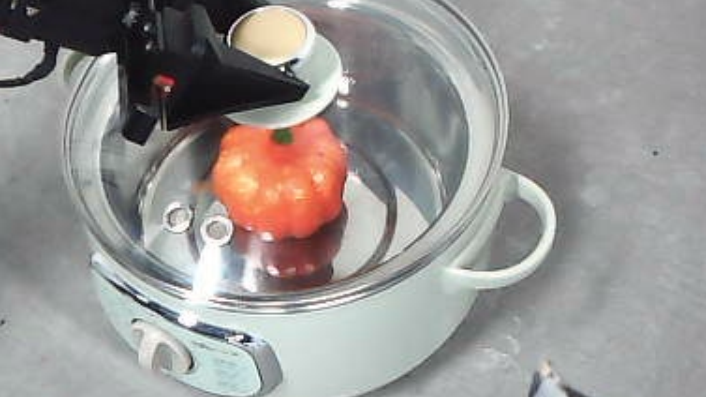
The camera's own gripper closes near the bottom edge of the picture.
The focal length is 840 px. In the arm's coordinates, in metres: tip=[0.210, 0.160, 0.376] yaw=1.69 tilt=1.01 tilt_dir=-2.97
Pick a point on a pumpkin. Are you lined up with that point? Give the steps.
Pumpkin: at (278, 176)
Spot straight below the gripper: below the image
Offset right in the image ~ 0.005 m
Offset up in the image ~ 0.256 m
Image right, in the arm's axes = (cos(yaw), sin(yaw)) = (cos(1.69), sin(1.69)) = (-0.119, 0.993)
Image up, in the arm's axes = (-sin(yaw), cos(yaw)) = (-0.993, -0.119)
Move = offset right * image right + offset up * image up = 0.005 * (-0.119, 0.993) + 0.256 * (-0.993, -0.119) = (-0.255, -0.025) m
Goal = tip + move = (0.210, 0.160) + (-0.255, -0.025) = (-0.045, 0.135) m
Distance to move = sqrt((-0.255)**2 + (-0.025)**2) = 0.256 m
Lined up (within 0.02 m)? 0.256 >= 0.02, so no
